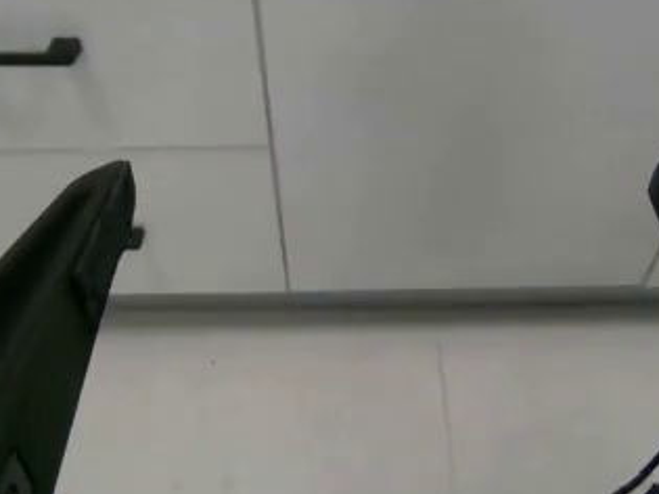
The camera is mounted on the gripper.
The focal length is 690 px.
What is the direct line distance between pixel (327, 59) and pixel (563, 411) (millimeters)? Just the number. 477
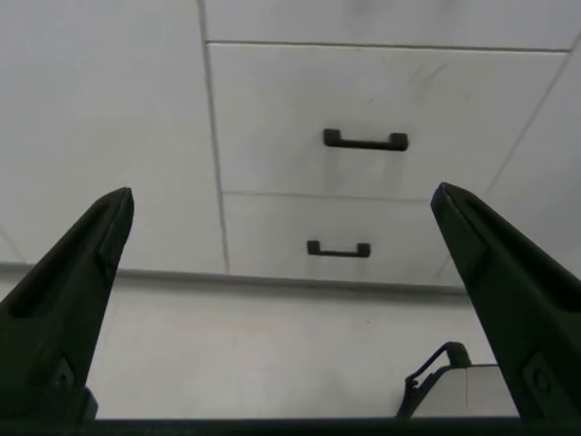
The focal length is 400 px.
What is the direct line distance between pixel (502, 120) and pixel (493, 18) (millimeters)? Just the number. 122
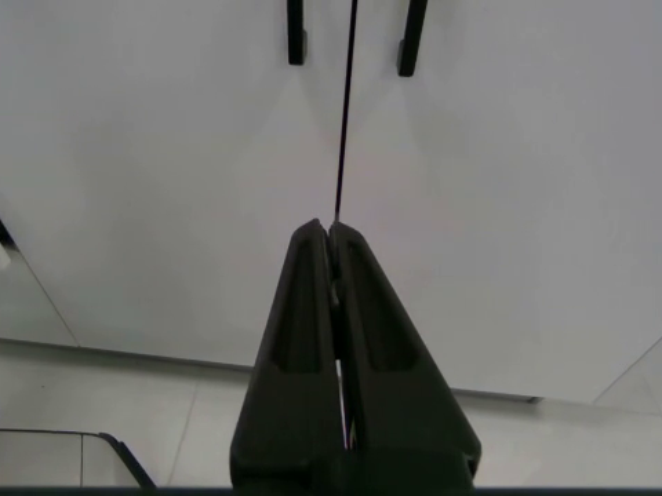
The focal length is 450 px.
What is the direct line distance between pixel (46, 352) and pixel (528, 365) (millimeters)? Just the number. 787
